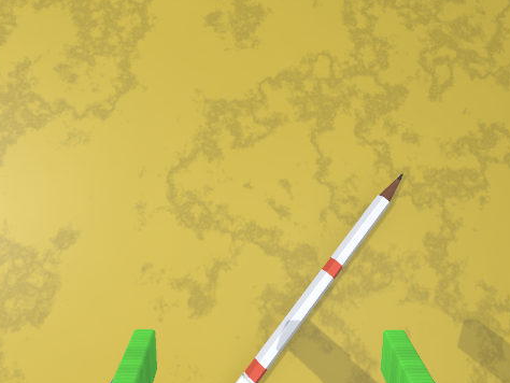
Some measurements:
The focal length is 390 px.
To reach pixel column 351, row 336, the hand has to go right.
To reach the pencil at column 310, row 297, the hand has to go right.
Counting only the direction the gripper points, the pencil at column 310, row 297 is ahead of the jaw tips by 7 centimeters.
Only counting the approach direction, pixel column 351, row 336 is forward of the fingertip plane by 7 centimeters.
